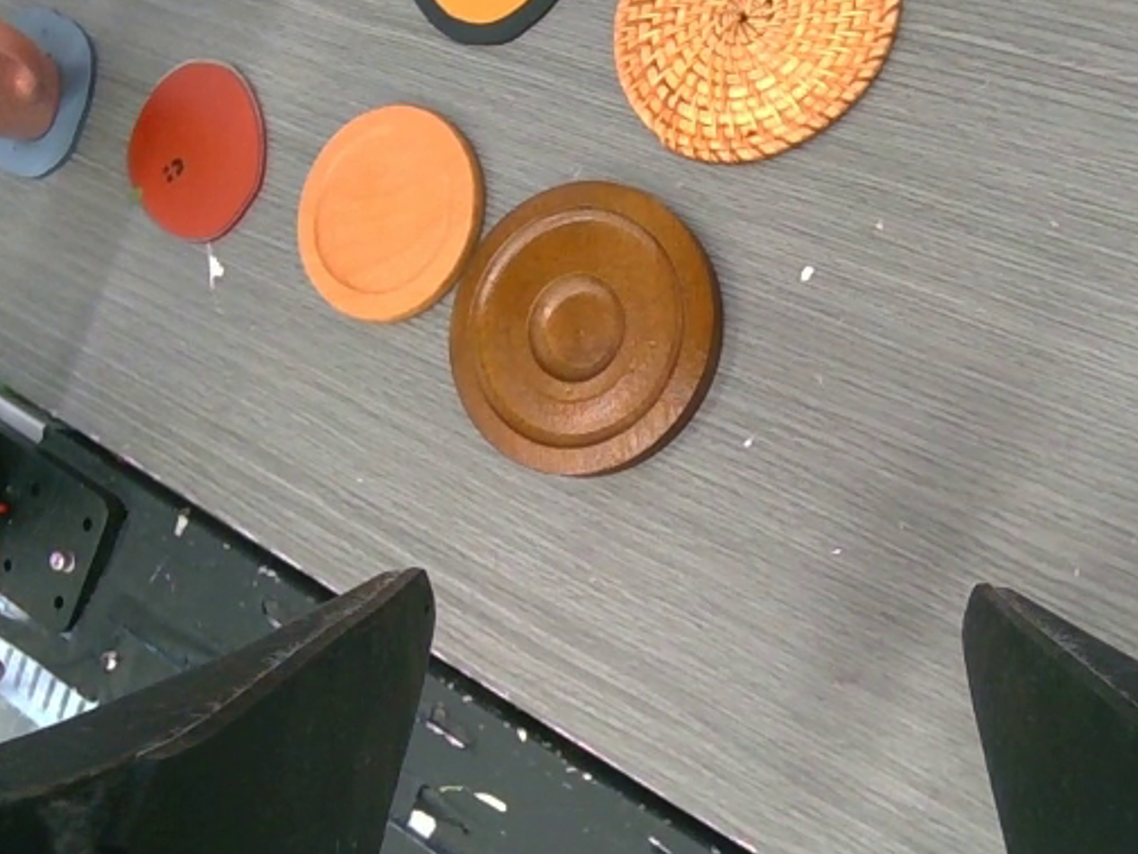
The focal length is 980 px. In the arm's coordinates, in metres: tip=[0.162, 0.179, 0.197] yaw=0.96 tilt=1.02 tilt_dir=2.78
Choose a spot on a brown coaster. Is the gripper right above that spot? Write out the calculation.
Brown coaster: pixel (585, 321)
Spot straight below the gripper: (910, 593)
Error right in the picture ≈ -0.117 m
Error up in the picture ≈ 0.099 m
Picture right, in the arm's axes = (cos(yaw), sin(yaw)) = (cos(0.96), sin(0.96)) = (0.574, 0.819)
Picture up, in the arm's axes = (-sin(yaw), cos(yaw)) = (-0.819, 0.574)
Move = error right × picture right + error up × picture up = -0.117 × (0.574, 0.819) + 0.099 × (-0.819, 0.574) = (-0.148, -0.039) m
Target = tip + move = (0.162, 0.179) + (-0.148, -0.039) = (0.014, 0.140) m
Distance to move = √((-0.148)² + (-0.039)²) = 0.153 m
Lined up (within 0.02 m)? 0.153 ≥ 0.02, so no
